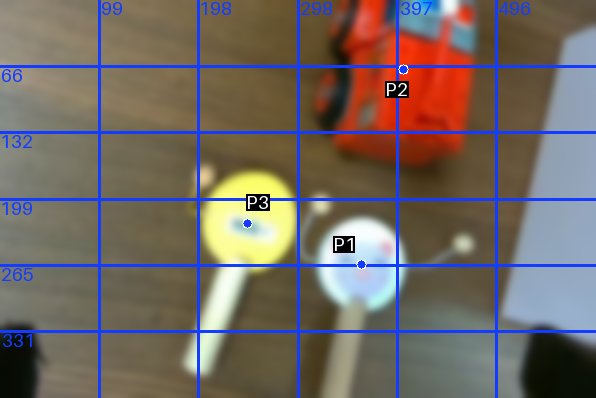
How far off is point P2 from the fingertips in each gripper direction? Right by 5.4 cm, then up by 1.3 cm, then forward by 15.3 cm.
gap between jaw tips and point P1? 18.5 cm.
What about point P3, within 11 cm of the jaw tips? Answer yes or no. No.
